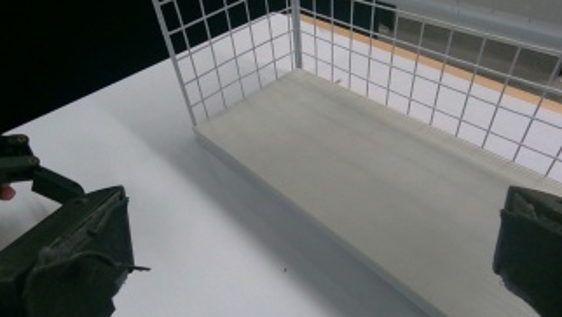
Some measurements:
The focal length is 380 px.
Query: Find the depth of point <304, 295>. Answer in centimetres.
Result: Roughly 26.2 cm
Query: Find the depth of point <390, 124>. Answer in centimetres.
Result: Roughly 36.3 cm
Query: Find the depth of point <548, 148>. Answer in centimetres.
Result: Roughly 34.0 cm
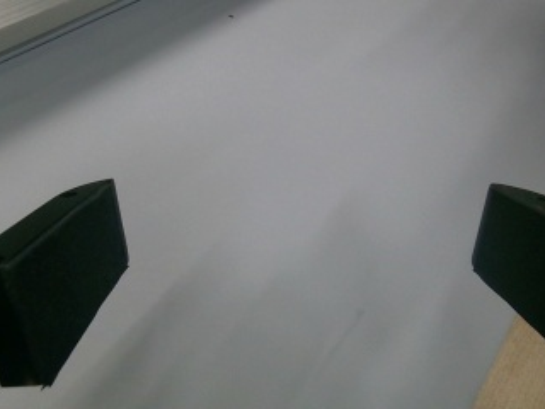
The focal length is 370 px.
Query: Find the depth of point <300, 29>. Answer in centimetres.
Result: Roughly 21.4 cm
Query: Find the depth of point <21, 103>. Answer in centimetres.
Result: Roughly 16.2 cm
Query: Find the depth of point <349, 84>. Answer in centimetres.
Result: Roughly 19.4 cm
